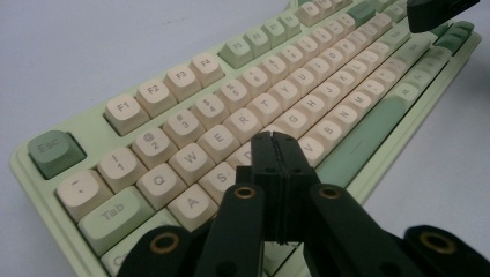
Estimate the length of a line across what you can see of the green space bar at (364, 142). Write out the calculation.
Actual size ~ 1.8 cm
Opposite edges: (351, 130), (374, 152)
Apparent size = sqrt((374 - 351)**2 + (152 - 130)**2) = 32 px
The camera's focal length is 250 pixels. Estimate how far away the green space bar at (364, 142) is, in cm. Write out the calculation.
Depth = focal length * actual size / apparent size = 250 * 1.8 / 32 = 14.1 cm
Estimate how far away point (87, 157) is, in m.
0.126
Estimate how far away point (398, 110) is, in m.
0.167
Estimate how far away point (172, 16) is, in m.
0.253
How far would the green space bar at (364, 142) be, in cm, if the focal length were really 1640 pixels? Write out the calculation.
Depth = focal length * actual size / apparent size = 1640 * 1.8 / 32 = 92.2 cm
